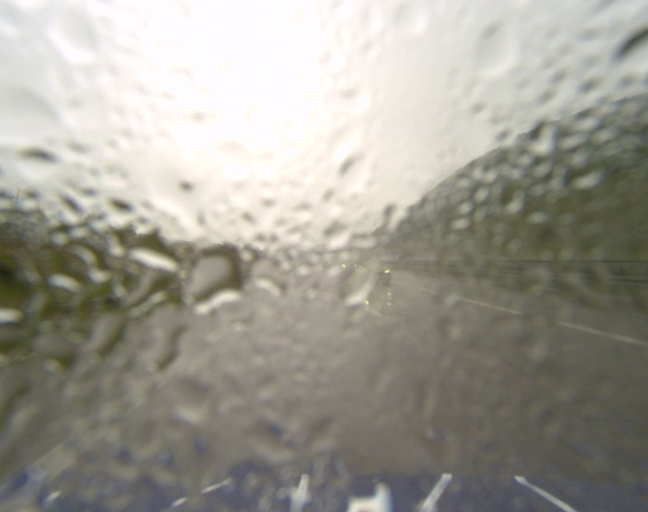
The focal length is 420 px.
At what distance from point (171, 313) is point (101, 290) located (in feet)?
20.2

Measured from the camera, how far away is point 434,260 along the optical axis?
143ft

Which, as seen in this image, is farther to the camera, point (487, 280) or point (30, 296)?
point (487, 280)

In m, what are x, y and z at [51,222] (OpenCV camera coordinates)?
(-15.30, -1.81, 22.58)

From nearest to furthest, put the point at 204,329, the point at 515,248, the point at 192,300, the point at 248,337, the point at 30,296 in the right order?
the point at 248,337 → the point at 204,329 → the point at 30,296 → the point at 192,300 → the point at 515,248

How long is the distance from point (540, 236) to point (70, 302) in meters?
74.8

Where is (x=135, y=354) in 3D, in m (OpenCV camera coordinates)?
(-3.64, 1.88, 7.75)

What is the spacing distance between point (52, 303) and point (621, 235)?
57.7 metres

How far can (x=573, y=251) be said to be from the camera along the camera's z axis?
5592 centimetres

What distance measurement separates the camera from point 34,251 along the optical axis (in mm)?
18247

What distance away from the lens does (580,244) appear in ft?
181

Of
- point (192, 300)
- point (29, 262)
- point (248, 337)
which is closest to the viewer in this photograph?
point (248, 337)

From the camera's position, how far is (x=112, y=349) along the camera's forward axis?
816 cm

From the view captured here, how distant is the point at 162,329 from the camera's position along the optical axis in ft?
35.1

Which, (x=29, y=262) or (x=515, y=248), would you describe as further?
(x=515, y=248)

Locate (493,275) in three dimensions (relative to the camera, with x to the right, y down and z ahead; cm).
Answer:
(970, 117, 2456)

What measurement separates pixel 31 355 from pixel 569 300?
1833 centimetres

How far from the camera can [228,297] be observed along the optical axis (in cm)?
1987

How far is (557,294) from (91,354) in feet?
58.0

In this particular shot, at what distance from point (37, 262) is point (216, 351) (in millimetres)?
14032

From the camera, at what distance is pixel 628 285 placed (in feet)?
45.9

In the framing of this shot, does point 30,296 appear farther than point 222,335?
Yes

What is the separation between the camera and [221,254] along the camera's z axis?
55387 millimetres
